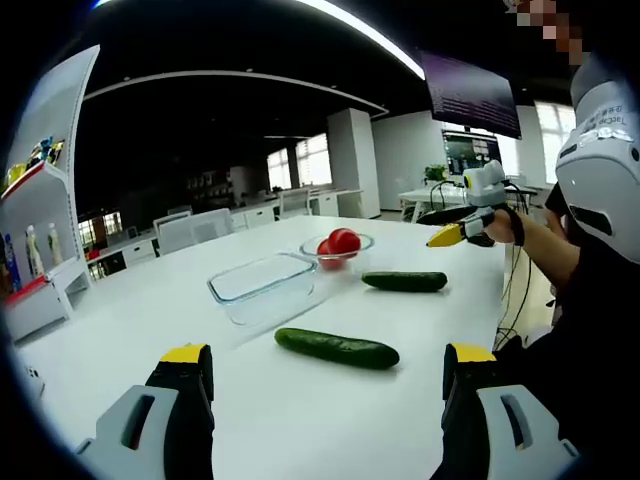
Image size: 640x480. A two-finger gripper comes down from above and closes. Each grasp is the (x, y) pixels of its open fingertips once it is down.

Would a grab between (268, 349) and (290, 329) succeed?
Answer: No

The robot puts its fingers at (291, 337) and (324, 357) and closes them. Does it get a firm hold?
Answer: No

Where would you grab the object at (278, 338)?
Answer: [[315, 373], [348, 336]]

